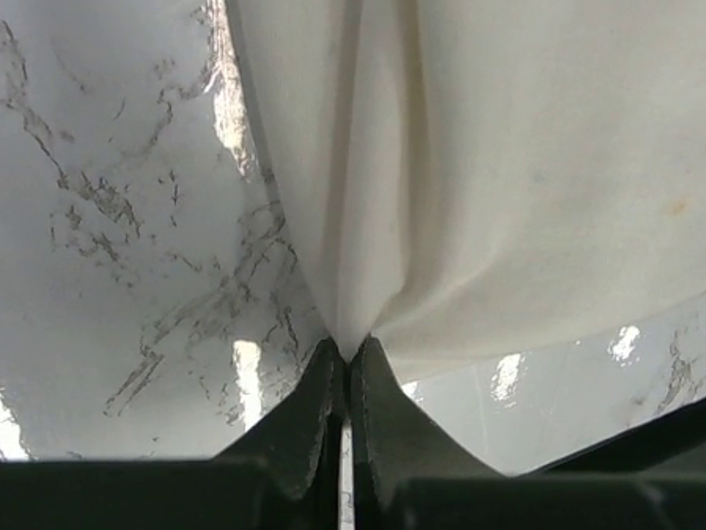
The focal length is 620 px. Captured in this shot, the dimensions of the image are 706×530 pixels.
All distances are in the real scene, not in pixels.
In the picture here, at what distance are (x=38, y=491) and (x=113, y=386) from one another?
0.344 feet

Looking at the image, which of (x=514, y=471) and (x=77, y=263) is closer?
(x=77, y=263)

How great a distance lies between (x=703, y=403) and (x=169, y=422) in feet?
0.826

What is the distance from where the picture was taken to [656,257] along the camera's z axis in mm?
183

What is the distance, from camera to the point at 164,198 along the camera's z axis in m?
0.115

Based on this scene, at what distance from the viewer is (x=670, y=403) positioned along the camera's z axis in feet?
0.855

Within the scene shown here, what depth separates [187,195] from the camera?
117 mm

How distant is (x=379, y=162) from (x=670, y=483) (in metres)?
0.099

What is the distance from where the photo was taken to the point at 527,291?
0.163 metres

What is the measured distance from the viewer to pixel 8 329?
11.4 cm

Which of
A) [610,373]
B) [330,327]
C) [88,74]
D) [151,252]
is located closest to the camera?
[88,74]

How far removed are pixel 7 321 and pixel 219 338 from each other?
4.2 centimetres

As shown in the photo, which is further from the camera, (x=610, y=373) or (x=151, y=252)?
(x=610, y=373)

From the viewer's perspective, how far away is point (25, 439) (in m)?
0.128

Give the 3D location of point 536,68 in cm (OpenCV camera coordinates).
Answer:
(4.0, -4.2, 13.3)

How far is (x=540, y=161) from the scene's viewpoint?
146 millimetres

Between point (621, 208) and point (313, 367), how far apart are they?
98 mm

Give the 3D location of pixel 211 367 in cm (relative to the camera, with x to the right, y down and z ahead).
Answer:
(-3.2, 2.3, 14.0)

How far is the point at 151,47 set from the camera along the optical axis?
10.1cm

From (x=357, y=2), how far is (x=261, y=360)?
0.081m

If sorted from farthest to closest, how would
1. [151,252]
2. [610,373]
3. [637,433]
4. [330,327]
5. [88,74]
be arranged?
[637,433]
[610,373]
[330,327]
[151,252]
[88,74]

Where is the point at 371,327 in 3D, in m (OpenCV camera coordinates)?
(0.004, 0.015, 0.145)
